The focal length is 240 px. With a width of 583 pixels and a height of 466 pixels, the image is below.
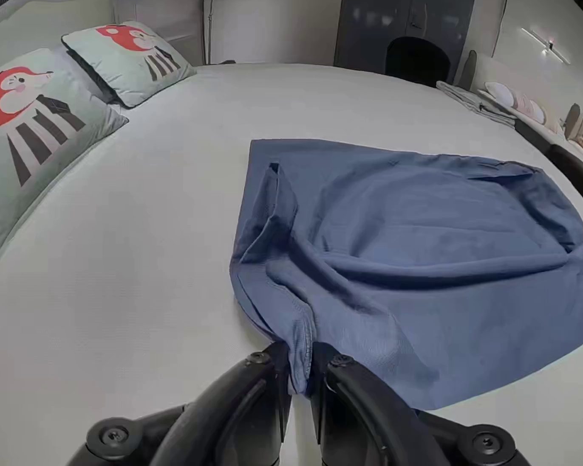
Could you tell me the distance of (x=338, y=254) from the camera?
195 millimetres

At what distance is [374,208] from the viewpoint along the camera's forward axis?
249mm

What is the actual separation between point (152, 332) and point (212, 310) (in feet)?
0.17

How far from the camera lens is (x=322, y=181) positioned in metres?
0.27

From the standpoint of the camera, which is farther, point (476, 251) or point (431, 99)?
point (431, 99)

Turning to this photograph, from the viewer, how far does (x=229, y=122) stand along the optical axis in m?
0.41

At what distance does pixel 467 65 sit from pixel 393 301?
10.583ft

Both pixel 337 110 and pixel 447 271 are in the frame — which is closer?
pixel 447 271

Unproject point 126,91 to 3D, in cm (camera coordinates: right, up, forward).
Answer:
(-48.2, 41.5, 52.0)

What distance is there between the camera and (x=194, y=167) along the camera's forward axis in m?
0.30

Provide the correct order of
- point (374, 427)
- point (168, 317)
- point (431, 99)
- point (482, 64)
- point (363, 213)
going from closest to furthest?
point (374, 427) < point (168, 317) < point (363, 213) < point (431, 99) < point (482, 64)

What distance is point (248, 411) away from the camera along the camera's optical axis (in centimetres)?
6.1

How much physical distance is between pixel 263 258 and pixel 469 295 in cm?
18.4

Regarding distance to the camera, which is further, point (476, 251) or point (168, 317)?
point (476, 251)

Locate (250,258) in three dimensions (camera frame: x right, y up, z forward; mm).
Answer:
(-33, -20, 189)

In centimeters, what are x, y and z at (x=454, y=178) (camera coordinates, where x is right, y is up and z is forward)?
(24.2, 8.6, 30.3)

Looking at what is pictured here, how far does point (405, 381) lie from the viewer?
0.427ft

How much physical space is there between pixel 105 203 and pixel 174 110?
0.33 metres

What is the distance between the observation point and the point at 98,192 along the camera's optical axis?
274mm

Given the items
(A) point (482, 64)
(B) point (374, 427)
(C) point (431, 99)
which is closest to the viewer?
(B) point (374, 427)

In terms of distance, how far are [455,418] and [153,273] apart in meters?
0.27

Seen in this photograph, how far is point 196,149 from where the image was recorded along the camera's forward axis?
0.34 m

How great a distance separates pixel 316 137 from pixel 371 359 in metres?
0.33
